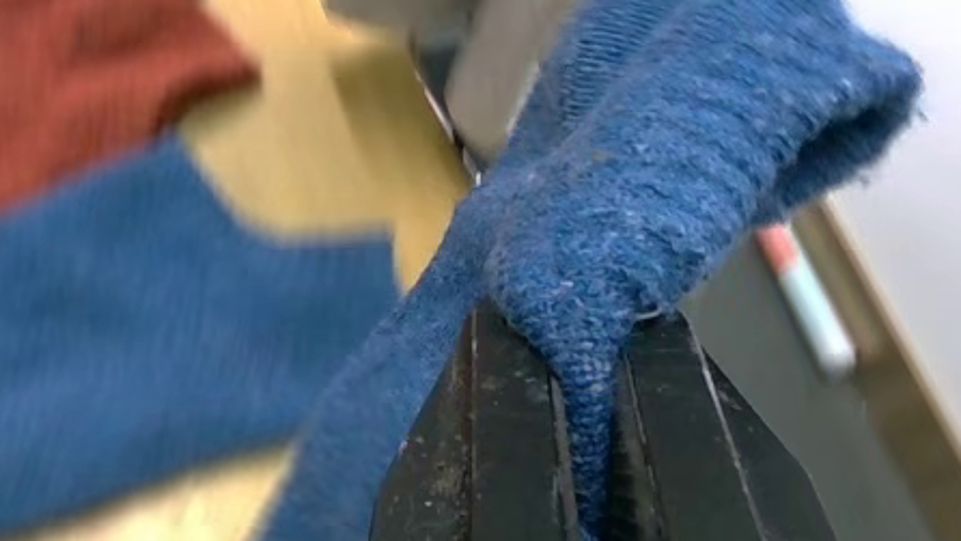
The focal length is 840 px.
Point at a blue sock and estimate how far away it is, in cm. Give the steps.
Location: (31, 365)
Endpoints: (22, 207), (120, 492)
Size in pixels = √((120 - 22)² + (492 - 207)²) = 301 px
Real size ≈ 7.8 cm
Depth = focal length · real size / size in pixels = 840 · 7.8 / 301 = 21.8 cm
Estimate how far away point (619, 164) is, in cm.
8.0
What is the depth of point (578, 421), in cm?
7.0
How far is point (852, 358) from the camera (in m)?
1.08
